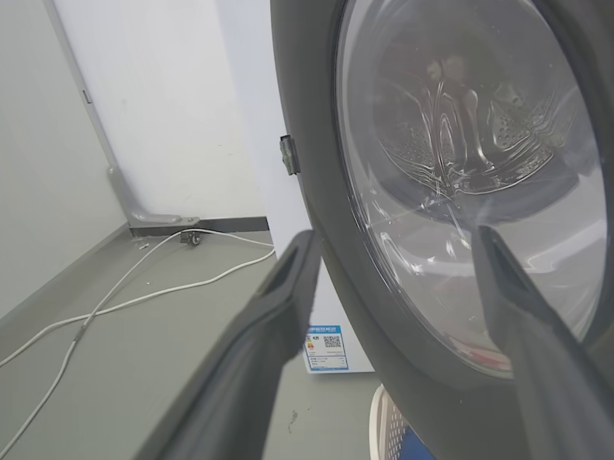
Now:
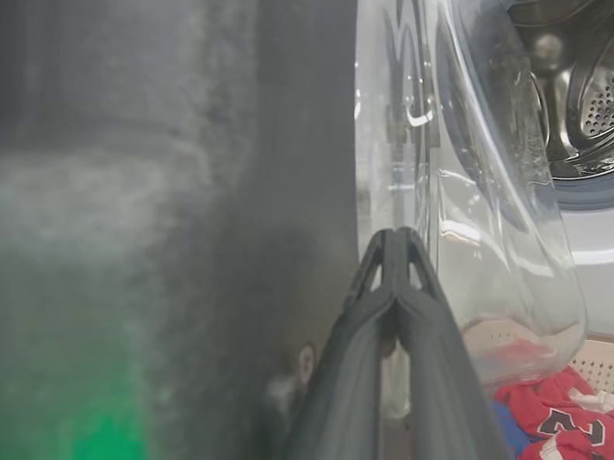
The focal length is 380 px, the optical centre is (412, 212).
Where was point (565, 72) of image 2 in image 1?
[472, 91]
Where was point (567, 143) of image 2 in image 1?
[481, 157]
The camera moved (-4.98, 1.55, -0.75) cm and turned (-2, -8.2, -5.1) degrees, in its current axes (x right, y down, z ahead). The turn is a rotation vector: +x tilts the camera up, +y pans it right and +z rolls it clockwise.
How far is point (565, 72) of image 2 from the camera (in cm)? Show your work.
Match in image 1: (472, 91)
Lens distortion: small
Corrected for the turn = (472, 91) rotated by (2, 8.2, 5.1) degrees = (542, 80)
Parallax in x = 542 - 565 = -23 px
Pixels from centre = 542 - 412 = 130 px
Depth = (focal length * move right - pixels from centre * move ahead) / parallax = (380 * (-4.98) - 130 * (-0.75)) / (-23) = (-1892.4 - (-97.5)) / (-23) = -1794.9 / (-23) = 78.0 cm
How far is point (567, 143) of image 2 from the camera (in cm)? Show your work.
Match in image 1: (481, 157)
Lens distortion: small
Corrected for the turn = (481, 157) rotated by (2, 8.2, 5.1) degrees = (545, 150)
Parallax in x = 545 - 567 = -22 px
Pixels from centre = 545 - 412 = 133 px
Depth = (focal length * move right - pixels from centre * move ahead) / parallax = (380 * (-4.98) - 133 * (-0.75)) / (-22) = (-1892.4 - (-99.75)) / (-22) = -1792.65 / (-22) = 81.5 cm
